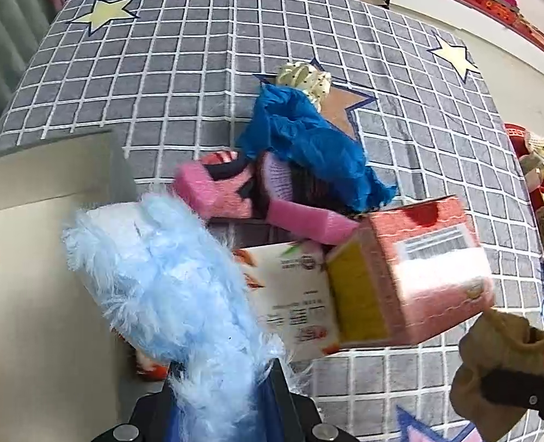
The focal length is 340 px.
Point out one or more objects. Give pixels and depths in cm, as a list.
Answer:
- open white box (14, 306): 25.1 cm
- cream scrunchie (303, 78): 34.7 cm
- white printed pack (292, 295): 24.0 cm
- grey checked cloth (205, 50): 41.7 cm
- fluffy light blue sock (172, 290): 10.0 cm

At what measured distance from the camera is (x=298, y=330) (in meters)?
0.23

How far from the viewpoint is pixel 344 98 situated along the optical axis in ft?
1.36

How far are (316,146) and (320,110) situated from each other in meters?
0.13

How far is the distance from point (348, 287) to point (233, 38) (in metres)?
0.39

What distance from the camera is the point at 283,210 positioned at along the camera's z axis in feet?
0.92

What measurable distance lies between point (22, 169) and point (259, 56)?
0.33 metres

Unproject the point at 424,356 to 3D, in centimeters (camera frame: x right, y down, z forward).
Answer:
(16.2, 13.0, 30.0)

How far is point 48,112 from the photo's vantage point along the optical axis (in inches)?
13.62

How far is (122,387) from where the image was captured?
0.17 metres

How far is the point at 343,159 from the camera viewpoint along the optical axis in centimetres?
27.0

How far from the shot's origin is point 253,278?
24.1 centimetres

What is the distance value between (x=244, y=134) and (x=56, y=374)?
308mm

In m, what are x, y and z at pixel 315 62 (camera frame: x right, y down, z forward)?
(0.068, -0.227, 0.437)

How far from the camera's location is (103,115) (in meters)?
0.35

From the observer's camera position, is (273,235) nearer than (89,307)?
No

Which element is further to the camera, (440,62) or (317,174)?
(440,62)
